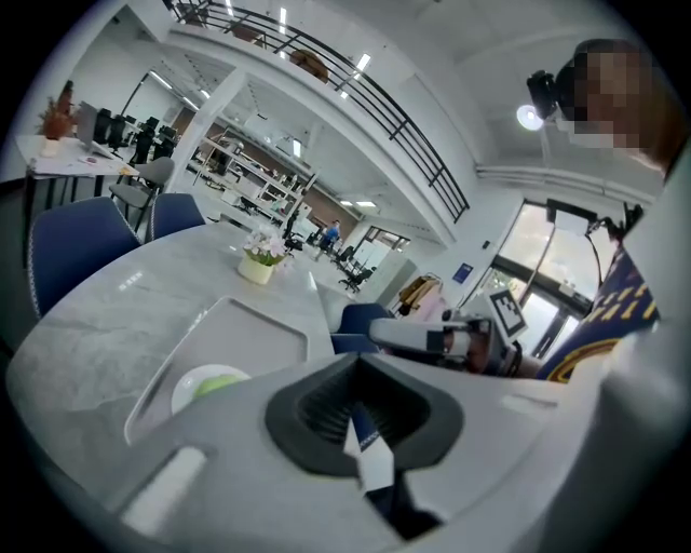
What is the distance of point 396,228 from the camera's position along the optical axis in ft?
17.12

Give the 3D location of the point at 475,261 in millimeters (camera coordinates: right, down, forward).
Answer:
(2771, -309, 3170)

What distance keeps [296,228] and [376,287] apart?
3234 mm

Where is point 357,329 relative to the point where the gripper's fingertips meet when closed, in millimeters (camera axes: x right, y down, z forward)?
(25, 302, 918)

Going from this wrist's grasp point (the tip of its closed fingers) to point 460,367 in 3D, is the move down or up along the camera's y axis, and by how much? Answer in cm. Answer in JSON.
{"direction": "down", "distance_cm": 4.8}

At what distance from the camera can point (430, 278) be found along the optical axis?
138.79 inches

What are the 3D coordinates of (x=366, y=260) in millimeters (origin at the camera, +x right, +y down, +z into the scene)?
(488, -526, 5757)

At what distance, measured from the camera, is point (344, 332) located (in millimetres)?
1076

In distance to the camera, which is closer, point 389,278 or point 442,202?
point 442,202

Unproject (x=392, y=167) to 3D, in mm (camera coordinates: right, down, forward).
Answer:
(732, -1997, 2653)

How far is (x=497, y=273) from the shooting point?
303.9cm

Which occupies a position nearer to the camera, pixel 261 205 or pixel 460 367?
pixel 460 367

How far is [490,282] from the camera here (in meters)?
3.09

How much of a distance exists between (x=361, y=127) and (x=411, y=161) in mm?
1308

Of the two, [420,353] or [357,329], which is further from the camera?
[357,329]

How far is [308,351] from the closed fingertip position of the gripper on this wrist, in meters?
0.36

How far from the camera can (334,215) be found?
5435mm

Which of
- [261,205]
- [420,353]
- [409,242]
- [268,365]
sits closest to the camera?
[420,353]

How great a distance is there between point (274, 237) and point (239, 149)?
120.69 inches

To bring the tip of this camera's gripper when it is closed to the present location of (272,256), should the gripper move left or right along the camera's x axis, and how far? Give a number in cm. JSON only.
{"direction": "left", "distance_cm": 28.8}

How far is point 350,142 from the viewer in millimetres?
2271

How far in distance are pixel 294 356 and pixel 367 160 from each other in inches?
124.43

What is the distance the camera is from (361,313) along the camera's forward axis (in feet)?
3.67

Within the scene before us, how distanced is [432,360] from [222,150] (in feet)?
10.82

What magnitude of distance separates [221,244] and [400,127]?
12.031 feet

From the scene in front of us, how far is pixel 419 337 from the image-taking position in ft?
0.47

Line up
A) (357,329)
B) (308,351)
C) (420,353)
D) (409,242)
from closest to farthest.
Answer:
(420,353) < (308,351) < (357,329) < (409,242)
